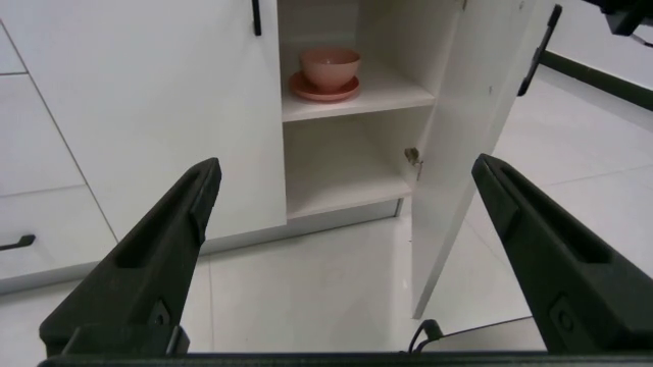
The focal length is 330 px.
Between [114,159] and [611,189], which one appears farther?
[611,189]

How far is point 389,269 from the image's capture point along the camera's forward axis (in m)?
0.87

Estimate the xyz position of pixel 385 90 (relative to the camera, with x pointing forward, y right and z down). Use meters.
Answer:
(0.785, 0.140, -0.240)

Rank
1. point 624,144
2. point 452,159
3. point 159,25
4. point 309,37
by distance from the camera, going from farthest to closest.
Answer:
1. point 624,144
2. point 309,37
3. point 452,159
4. point 159,25

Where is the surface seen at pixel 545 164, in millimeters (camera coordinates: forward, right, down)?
(1313, 869, -110)

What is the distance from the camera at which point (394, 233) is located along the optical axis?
3.130 feet

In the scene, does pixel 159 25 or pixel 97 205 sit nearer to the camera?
pixel 159 25

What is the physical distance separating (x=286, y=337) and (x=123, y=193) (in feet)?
1.46

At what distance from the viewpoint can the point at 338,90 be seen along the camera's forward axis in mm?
743

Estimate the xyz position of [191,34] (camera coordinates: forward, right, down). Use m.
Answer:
(0.513, -0.208, -0.245)

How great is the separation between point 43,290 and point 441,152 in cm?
96.3

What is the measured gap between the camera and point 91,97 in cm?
52.8

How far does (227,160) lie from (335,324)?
42.7 cm

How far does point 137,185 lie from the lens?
25.37 inches

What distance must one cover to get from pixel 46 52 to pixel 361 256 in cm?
74.8

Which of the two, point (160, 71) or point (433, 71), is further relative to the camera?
point (433, 71)

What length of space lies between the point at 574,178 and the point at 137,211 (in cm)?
145.4

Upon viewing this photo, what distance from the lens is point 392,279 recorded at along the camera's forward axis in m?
0.84

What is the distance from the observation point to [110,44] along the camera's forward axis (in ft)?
1.62

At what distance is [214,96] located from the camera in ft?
1.91

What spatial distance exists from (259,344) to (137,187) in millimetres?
406

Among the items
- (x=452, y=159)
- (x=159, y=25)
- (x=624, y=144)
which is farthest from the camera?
(x=624, y=144)

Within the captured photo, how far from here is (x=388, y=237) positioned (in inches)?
37.15
